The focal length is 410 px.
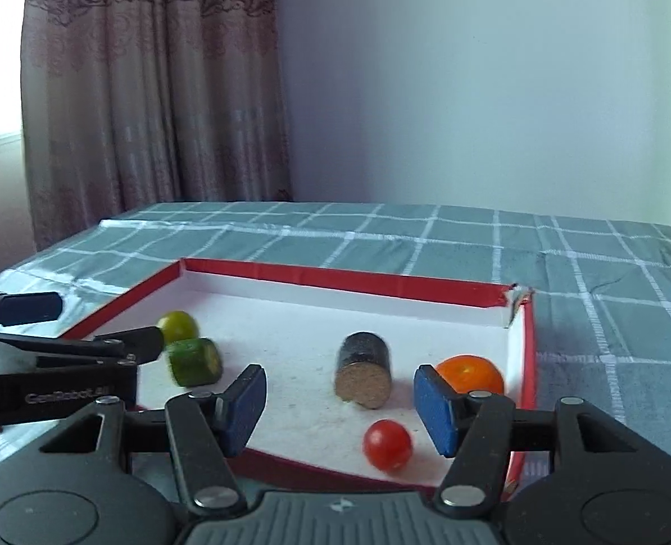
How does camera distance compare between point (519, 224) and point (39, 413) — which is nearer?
point (39, 413)

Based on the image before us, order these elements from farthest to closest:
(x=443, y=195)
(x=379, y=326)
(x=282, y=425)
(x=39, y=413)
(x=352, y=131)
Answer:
1. (x=352, y=131)
2. (x=443, y=195)
3. (x=379, y=326)
4. (x=282, y=425)
5. (x=39, y=413)

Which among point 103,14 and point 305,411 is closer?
point 305,411

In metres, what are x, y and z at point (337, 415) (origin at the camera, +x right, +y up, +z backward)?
(0.001, -0.086, -0.243)

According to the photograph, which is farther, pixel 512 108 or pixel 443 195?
pixel 443 195

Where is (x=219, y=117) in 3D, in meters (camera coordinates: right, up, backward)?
(-0.365, 0.486, -1.226)

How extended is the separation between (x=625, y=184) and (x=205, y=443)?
43.83 inches

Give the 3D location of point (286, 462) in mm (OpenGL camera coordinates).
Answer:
(-22, -84, -171)

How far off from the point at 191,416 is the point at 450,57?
3.810 ft

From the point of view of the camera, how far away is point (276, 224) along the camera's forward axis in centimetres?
61.7

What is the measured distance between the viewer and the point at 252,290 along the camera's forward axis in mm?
385

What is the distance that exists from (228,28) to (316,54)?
29.7 centimetres

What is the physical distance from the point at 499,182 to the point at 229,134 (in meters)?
0.836

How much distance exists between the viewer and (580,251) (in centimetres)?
44.7

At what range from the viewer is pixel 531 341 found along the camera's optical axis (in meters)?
0.237

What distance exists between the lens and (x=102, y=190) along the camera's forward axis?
943 millimetres

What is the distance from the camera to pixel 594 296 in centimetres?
34.5

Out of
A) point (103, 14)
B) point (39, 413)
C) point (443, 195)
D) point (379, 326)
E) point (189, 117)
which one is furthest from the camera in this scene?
point (443, 195)

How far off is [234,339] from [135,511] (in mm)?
281

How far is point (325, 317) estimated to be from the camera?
1.134ft

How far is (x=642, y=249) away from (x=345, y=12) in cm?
108.6

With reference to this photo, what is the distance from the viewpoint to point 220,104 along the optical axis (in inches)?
47.95

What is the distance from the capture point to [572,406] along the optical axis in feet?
0.264
